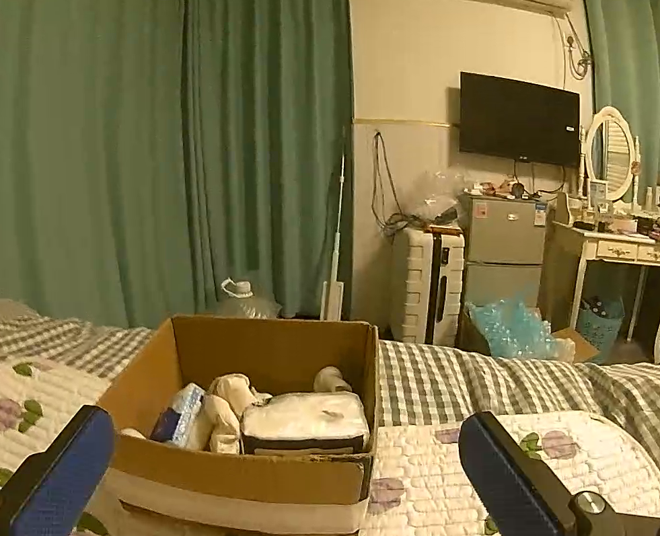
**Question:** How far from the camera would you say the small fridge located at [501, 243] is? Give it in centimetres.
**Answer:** I'd estimate 174.0 centimetres.

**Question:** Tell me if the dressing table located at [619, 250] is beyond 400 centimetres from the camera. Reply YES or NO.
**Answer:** NO

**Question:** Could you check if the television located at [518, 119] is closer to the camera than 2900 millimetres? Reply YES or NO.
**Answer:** YES

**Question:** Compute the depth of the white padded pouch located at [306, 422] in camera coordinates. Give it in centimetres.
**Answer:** It's roughly 25.3 centimetres from the lens.

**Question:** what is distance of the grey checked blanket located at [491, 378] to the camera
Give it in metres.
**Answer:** It's roughly 0.506 metres from the lens.

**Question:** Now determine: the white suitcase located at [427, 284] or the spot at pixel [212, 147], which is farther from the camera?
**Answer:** It's the spot at pixel [212, 147].

